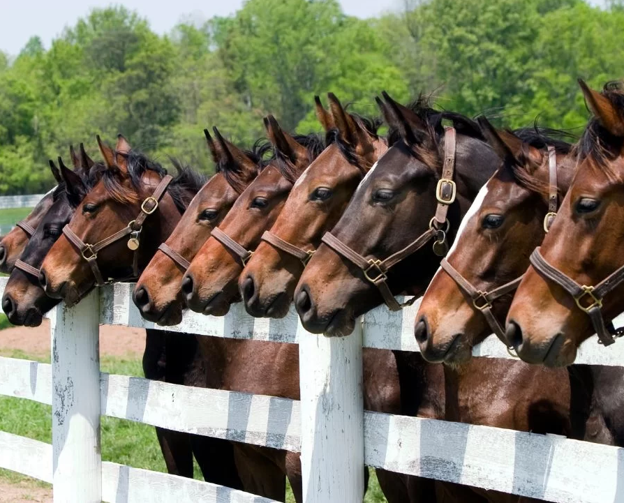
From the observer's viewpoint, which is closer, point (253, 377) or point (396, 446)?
point (396, 446)

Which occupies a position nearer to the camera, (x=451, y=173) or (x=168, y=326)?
(x=451, y=173)

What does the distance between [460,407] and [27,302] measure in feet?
14.6

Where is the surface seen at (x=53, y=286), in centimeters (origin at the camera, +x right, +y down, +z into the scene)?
(-161, 22, 1088)

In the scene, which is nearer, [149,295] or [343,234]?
[343,234]

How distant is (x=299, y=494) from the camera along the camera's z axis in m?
9.85

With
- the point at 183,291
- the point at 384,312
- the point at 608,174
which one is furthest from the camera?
the point at 183,291

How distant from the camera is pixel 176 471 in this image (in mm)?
11649

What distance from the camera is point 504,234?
7.12 metres

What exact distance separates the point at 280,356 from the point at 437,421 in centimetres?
417

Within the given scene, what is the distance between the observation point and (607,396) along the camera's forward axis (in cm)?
727

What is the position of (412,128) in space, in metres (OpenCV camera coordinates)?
(0.47, -0.58, 8.26)

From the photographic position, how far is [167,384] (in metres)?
9.13

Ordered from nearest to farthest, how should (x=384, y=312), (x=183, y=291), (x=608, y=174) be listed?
(x=608, y=174) < (x=384, y=312) < (x=183, y=291)

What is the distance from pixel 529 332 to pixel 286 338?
2.34m

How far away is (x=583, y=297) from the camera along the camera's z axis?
19.7 ft

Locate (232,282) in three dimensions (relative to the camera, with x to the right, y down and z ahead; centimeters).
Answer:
(-43, 17, 945)

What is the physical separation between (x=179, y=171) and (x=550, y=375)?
4978 mm

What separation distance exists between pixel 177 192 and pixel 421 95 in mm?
3790

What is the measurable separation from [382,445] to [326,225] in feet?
6.10

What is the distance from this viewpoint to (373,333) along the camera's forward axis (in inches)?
291

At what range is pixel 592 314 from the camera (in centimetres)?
594

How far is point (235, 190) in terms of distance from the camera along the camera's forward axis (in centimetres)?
1085
